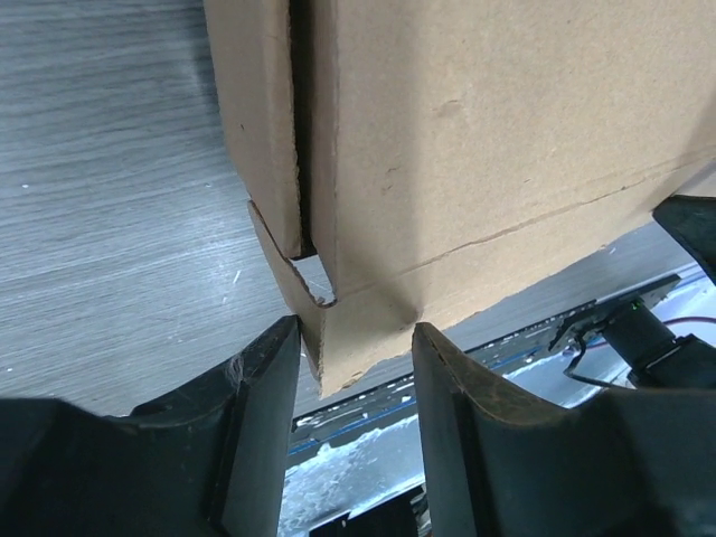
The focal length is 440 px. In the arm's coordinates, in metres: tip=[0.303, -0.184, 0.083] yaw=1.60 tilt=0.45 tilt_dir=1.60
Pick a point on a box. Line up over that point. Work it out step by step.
Box: at (453, 148)
Where the gripper would land: (351, 320)
Error right in the picture ≈ 0.022 m
Error up in the picture ≈ 0.067 m
Picture right, in the arm's axes = (cos(yaw), sin(yaw)) = (cos(1.60), sin(1.60)) = (-0.029, 1.000)
Picture up, in the arm's axes = (-sin(yaw), cos(yaw)) = (-1.000, -0.029)
Move = error right * picture right + error up * picture up = 0.022 * (-0.029, 1.000) + 0.067 * (-1.000, -0.029) = (-0.068, 0.020) m
Target = tip + move = (0.303, -0.184) + (-0.068, 0.020) = (0.235, -0.164) m
Distance to move = sqrt((-0.068)^2 + 0.020^2) = 0.071 m
Lined up already (within 0.02 m)? 0.071 >= 0.02, so no
